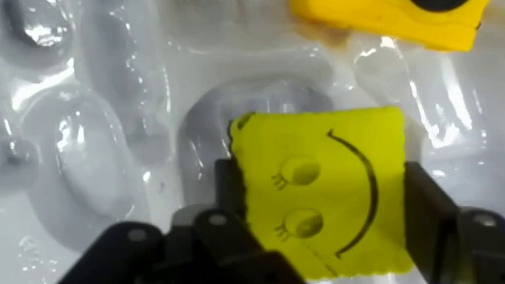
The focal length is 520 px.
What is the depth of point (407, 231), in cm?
15.5
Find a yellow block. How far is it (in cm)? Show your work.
Pixel: (321, 161)
Opposite edges: (315, 113), (326, 277)
Apparent size = sqrt((326 - 315)^2 + (277 - 113)^2) = 164 px
Actual size ≈ 4.9 cm
Distance = focal length * actual size / apparent size = 520 * 4.9 / 164 = 15.5 cm
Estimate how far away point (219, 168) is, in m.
0.155
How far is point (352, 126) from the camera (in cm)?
15.8
